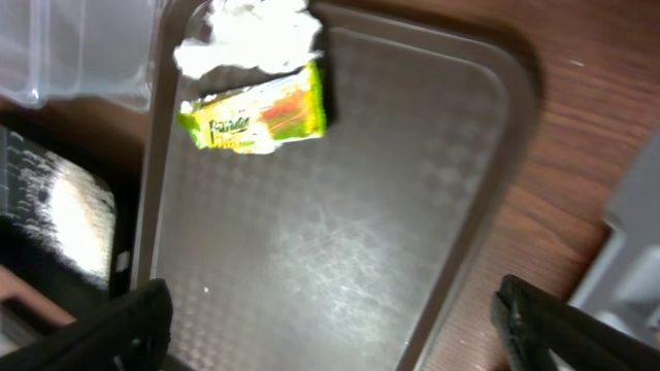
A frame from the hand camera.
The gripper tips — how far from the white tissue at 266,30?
That's about 0.227 meters.
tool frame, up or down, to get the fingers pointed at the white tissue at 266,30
The gripper should go up.
